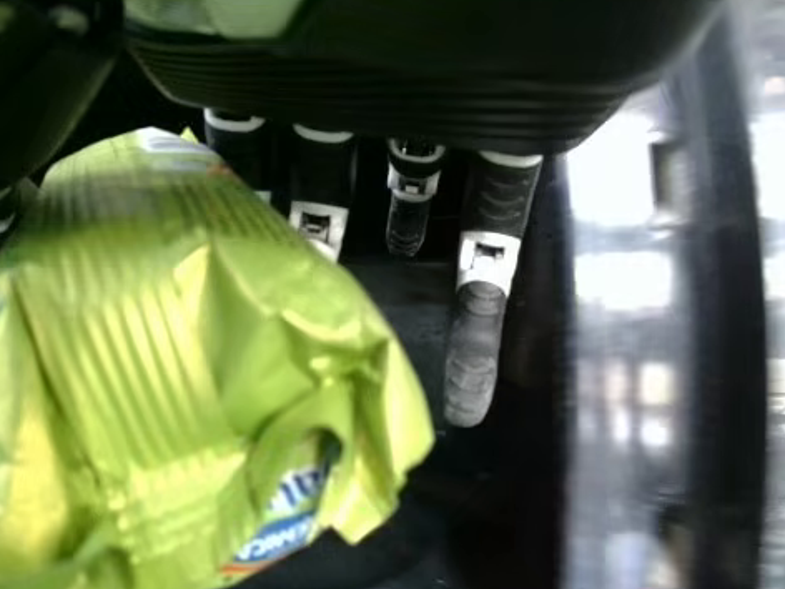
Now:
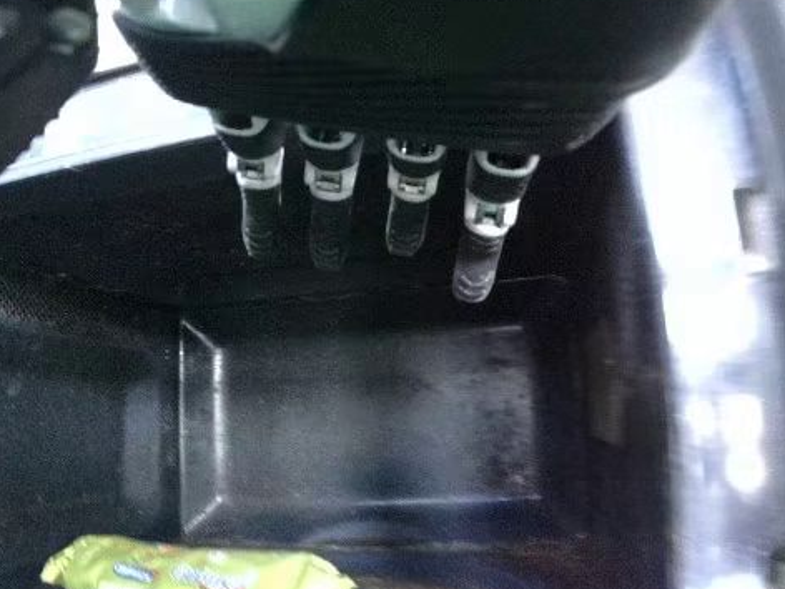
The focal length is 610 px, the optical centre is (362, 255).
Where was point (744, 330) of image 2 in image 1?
[652, 285]
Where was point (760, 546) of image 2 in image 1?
[652, 502]
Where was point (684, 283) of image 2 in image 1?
[594, 230]
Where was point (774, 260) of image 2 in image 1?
[687, 217]
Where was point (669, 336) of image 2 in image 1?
[574, 281]
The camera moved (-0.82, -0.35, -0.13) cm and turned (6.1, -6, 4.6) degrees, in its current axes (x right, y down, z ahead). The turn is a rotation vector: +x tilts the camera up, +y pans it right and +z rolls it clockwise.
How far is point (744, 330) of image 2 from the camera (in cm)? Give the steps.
Match in image 1: (652, 285)
Lens distortion: too large to triangulate
Depth ≈ 13.6 cm
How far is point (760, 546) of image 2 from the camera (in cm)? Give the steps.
Match in image 1: (652, 502)
Lens distortion: too large to triangulate
Depth ≈ 12.3 cm
